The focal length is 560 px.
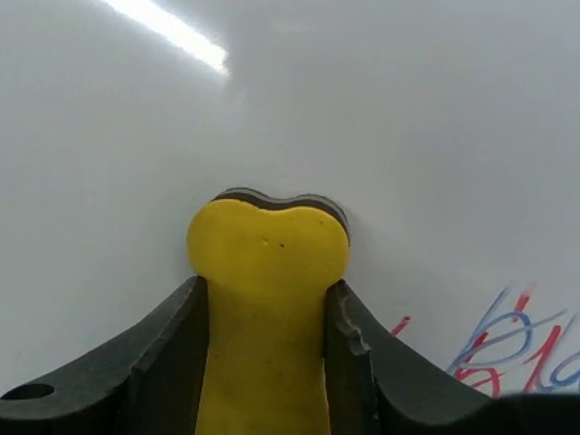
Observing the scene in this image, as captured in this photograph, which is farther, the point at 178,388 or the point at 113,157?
the point at 113,157

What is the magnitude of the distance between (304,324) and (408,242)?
0.04m

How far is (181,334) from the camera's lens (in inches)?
4.30

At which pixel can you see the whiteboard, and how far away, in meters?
(404, 53), 0.144 meters

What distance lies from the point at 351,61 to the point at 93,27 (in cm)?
6.7

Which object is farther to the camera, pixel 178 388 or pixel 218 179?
pixel 218 179

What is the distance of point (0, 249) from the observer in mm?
152

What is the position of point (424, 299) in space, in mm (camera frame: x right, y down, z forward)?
(37, 23, 155)

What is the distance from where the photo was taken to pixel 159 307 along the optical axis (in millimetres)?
119

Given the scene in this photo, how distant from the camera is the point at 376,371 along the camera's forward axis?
0.09m

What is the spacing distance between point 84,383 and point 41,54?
9.7 centimetres

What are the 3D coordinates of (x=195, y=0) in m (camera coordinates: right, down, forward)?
(-0.024, -0.055, 0.142)

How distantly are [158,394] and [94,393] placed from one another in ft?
0.06

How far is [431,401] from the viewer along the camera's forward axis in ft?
0.23

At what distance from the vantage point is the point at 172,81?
0.15 metres

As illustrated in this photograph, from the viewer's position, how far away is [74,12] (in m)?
0.14

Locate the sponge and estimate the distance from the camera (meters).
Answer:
(265, 310), 0.139 meters

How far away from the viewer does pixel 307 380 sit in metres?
0.14
